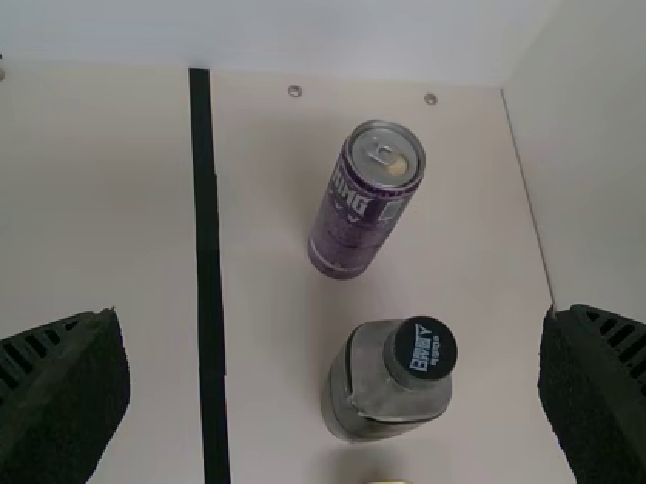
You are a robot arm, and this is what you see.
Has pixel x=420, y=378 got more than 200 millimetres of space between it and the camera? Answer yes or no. Yes
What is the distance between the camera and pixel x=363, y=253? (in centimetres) 47.6 centimetres or so.
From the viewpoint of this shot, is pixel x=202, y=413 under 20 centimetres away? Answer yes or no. No
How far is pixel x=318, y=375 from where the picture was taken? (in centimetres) About 48.4 centimetres from the camera.
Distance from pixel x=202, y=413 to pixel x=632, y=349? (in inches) approx 16.0 inches
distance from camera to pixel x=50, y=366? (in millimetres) Roughly 86 millimetres from the viewpoint.
